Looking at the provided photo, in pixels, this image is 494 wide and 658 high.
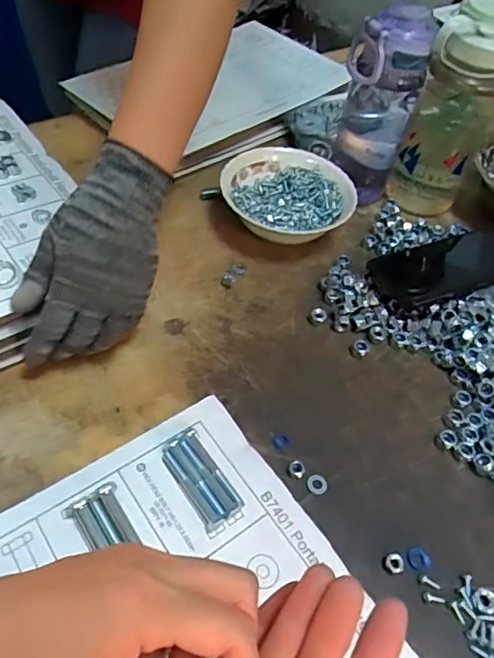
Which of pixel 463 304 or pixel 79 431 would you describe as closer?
pixel 79 431

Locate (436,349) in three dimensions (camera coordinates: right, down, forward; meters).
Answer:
(0.185, 0.020, 0.518)

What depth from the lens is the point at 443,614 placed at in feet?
1.218

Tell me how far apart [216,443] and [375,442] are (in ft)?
0.450

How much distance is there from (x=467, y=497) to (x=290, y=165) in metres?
0.407

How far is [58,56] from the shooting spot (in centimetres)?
103.5

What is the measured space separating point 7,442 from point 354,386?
0.984ft

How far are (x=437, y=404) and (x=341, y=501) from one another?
0.457 feet

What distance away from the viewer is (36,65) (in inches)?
43.53

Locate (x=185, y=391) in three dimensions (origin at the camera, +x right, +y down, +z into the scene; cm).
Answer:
(-5.4, 5.5, 46.4)

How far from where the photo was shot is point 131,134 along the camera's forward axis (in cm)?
46.4

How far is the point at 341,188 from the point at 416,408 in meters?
0.263

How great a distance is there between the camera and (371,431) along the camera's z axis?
459 millimetres

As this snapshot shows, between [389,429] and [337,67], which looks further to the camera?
[337,67]

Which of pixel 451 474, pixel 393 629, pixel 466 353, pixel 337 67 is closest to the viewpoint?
pixel 393 629

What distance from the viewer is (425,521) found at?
1.358ft

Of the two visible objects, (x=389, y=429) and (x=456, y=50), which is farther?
(x=456, y=50)

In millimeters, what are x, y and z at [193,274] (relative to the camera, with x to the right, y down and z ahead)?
(-56, -57, 553)

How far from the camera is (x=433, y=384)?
0.500 m

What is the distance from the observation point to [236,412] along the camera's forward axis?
45.7cm

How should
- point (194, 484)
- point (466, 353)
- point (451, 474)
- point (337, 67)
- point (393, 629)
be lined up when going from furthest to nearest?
point (337, 67)
point (466, 353)
point (451, 474)
point (194, 484)
point (393, 629)

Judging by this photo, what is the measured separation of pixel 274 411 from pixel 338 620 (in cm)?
26.0

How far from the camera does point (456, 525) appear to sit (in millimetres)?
414
